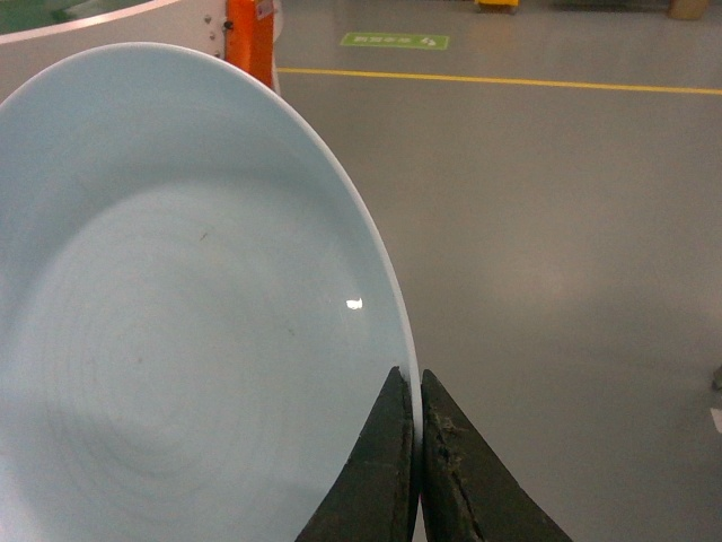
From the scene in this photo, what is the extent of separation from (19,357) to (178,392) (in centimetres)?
6.1

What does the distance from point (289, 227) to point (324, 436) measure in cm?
5.3

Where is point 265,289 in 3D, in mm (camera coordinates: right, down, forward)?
(-28, 2, 123)

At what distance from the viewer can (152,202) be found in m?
0.138

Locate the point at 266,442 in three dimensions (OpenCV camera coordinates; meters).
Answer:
(-0.027, 0.043, 0.120)

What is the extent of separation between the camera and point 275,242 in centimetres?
12.2

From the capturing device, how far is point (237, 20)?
120.0 cm

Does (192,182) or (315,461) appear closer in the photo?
(315,461)

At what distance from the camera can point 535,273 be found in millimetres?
1573

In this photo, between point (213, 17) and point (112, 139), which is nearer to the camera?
point (112, 139)

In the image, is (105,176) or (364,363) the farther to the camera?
(105,176)

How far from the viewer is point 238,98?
109 mm

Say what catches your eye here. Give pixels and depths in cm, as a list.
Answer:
- blue tray (191, 317): 13.1 cm

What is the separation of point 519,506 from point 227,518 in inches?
3.46

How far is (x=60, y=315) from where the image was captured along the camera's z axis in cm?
14.5

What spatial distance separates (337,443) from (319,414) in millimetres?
11

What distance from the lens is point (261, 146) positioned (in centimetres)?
11.6

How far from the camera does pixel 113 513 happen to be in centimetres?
13.3
